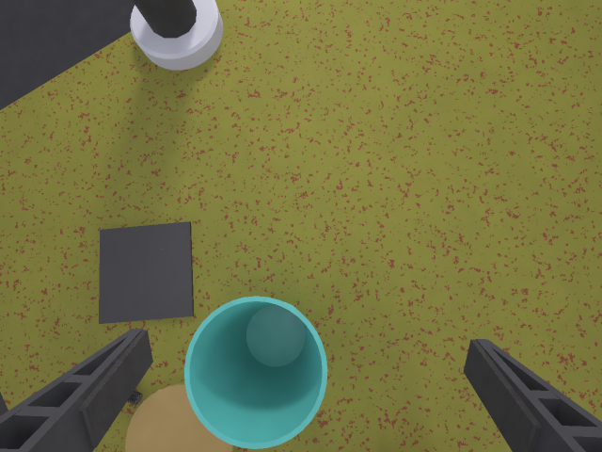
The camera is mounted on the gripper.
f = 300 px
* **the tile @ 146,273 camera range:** 0.283 metres
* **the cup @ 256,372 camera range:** 0.248 metres
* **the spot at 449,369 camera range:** 0.263 metres
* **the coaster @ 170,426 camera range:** 0.262 metres
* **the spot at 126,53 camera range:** 0.321 metres
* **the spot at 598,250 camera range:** 0.272 metres
